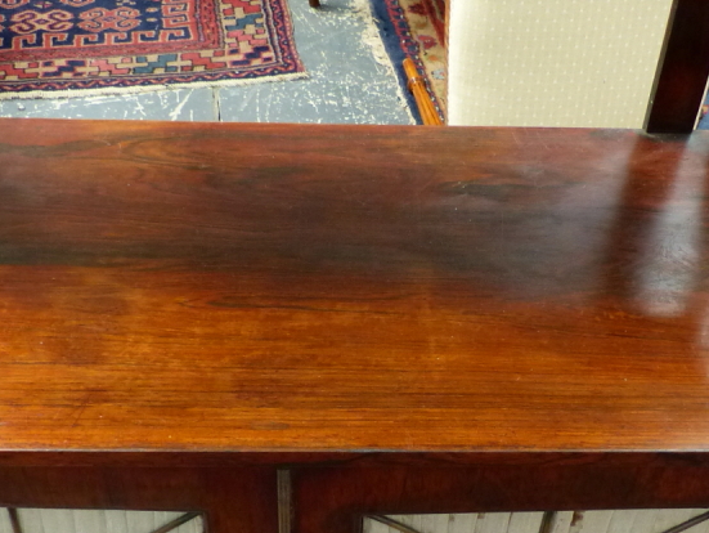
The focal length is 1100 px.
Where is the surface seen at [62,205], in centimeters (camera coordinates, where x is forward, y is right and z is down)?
(119, -31, -6)

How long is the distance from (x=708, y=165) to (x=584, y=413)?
45 cm

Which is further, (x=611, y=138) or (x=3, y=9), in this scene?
(x=3, y=9)

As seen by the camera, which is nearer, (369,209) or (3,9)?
(369,209)

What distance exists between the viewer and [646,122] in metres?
1.33

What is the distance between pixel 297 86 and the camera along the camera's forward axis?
2.60 m

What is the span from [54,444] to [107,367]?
0.10m

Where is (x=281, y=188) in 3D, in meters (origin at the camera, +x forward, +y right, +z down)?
(1.23, -0.08, -0.08)

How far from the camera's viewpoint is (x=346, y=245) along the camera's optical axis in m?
1.15

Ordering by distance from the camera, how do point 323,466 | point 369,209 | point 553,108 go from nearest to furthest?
1. point 323,466
2. point 369,209
3. point 553,108

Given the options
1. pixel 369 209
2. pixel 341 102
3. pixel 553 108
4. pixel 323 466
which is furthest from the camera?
pixel 341 102

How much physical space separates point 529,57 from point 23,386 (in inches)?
39.0

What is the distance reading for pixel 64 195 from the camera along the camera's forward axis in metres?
1.20

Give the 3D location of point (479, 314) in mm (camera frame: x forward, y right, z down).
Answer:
(1069, 122, 48)

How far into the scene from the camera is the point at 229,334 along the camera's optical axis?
1.03 m

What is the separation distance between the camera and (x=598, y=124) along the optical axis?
1719 millimetres

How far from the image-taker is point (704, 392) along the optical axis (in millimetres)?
991

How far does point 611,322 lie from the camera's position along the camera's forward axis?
107 cm

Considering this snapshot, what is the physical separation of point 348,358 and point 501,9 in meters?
0.81

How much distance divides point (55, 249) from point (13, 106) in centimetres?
148

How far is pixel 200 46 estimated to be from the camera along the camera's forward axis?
2.75 meters

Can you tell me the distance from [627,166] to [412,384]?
1.46ft

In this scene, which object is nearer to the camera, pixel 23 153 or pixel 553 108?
pixel 23 153
